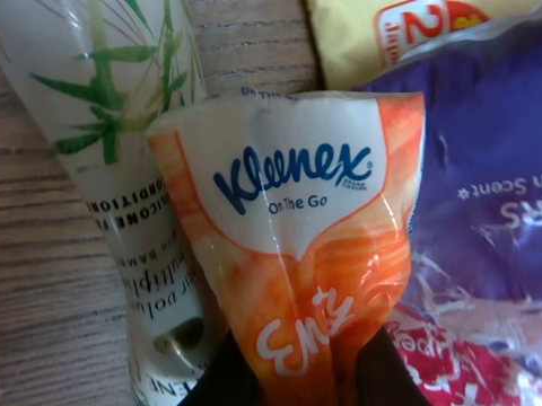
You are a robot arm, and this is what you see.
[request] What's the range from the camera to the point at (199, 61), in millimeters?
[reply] 114 millimeters.
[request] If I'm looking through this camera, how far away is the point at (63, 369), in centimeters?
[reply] 13.6 centimeters.
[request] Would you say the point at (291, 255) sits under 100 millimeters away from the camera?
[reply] Yes.
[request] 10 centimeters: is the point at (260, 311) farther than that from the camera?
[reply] No.
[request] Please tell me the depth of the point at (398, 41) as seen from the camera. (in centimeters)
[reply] 11.6 centimeters.
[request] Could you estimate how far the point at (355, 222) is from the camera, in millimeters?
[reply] 69 millimeters.
